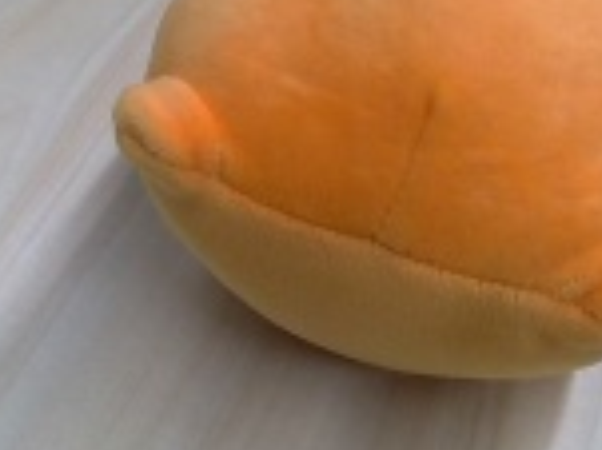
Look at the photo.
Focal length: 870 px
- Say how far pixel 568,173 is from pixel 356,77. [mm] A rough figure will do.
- 39 mm
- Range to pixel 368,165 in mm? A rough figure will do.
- 154 mm
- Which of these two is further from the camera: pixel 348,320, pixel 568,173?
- pixel 348,320
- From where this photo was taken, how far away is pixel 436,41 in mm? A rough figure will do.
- 152 mm
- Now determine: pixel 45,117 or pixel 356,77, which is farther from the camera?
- pixel 45,117
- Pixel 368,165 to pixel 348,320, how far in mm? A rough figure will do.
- 37 mm
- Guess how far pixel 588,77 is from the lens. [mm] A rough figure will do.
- 155 mm
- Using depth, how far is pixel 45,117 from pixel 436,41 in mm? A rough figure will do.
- 148 mm
